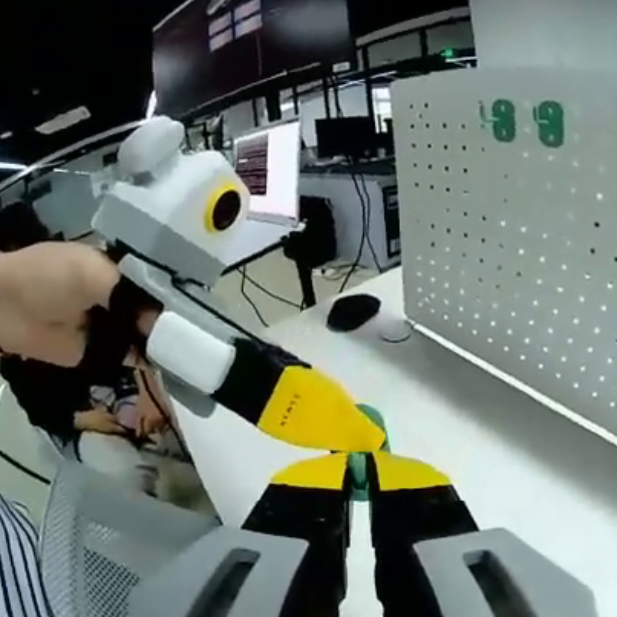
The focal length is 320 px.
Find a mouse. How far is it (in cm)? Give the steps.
Position in the image: (352, 311)
Edge pixels: (329, 313), (375, 313)
Span in the image = 375 − 329 = 46 px
Real span ≈ 8.0 cm
Distance = focal length × real span / span in the image = 320 × 8.0 / 46 = 55.7 cm
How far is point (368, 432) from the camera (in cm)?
11.7
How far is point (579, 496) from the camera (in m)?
0.23
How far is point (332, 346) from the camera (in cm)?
50.3
